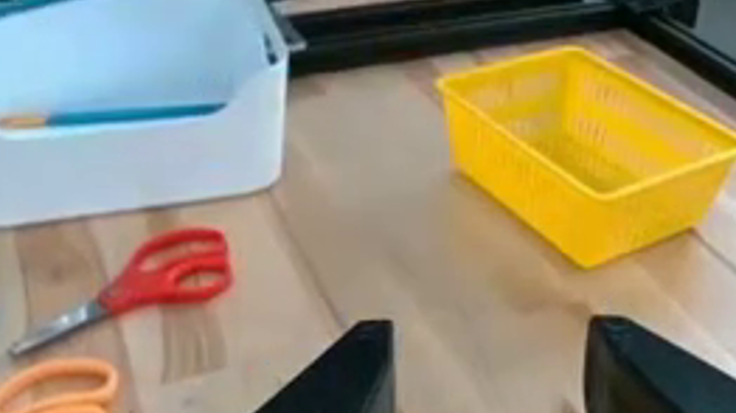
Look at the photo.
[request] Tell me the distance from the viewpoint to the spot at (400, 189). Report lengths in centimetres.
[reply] 55.2 centimetres
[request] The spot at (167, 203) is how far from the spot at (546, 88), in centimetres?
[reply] 24.8 centimetres
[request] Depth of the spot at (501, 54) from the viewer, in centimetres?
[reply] 71.5 centimetres
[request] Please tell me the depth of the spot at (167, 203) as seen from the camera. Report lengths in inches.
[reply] 21.0 inches
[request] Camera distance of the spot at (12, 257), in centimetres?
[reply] 49.4 centimetres
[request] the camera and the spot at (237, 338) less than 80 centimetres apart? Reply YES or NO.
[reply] YES
